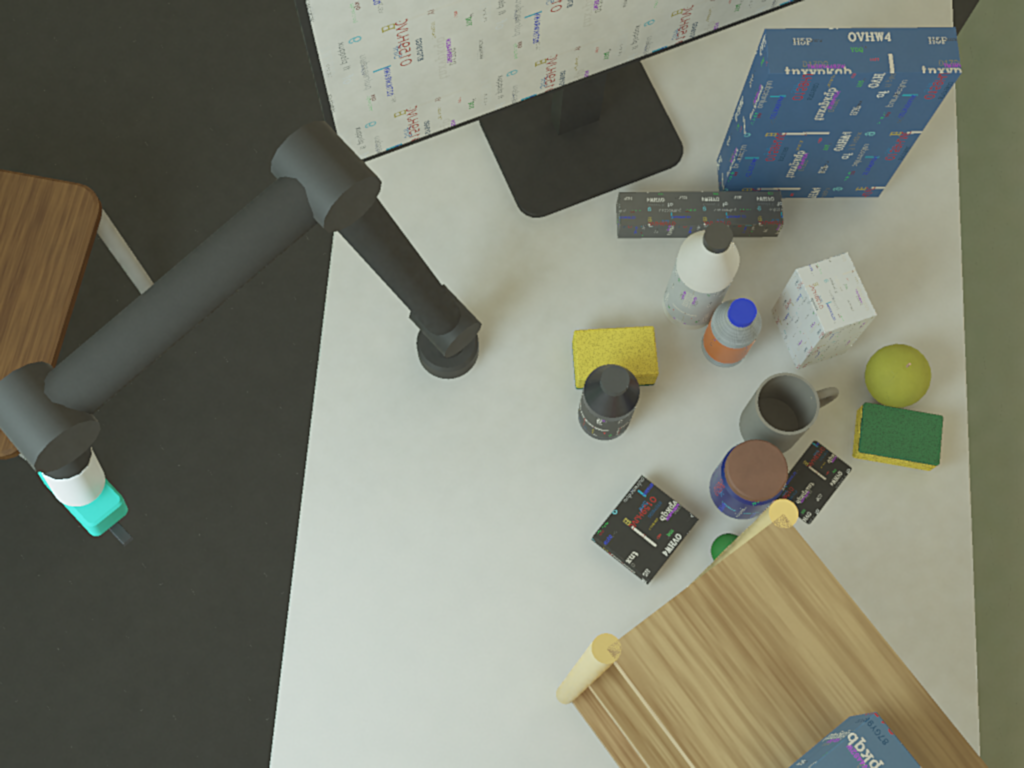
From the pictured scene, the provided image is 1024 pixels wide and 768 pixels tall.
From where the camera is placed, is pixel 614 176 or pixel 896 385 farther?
pixel 614 176

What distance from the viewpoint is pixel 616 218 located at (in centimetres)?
155.2

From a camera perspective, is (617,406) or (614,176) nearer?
(617,406)

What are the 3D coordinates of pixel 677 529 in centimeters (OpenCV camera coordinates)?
(18.3, 16.1, 141.4)

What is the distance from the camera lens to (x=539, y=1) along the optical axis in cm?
125.8

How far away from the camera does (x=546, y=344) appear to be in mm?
1504

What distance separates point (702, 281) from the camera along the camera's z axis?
1.376 m

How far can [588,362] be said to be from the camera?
145.5cm

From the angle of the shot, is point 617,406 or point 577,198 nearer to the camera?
point 617,406

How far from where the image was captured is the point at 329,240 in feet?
8.008

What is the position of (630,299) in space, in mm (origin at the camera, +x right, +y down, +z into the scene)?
(141, -101, 1522)

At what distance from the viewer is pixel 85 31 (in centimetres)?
256.6

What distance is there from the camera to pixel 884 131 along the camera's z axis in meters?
1.405

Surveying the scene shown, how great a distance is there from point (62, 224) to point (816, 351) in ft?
3.806

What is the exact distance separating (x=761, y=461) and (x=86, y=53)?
5.875ft

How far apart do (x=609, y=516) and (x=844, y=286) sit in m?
0.359

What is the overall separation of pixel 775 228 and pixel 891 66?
279 millimetres
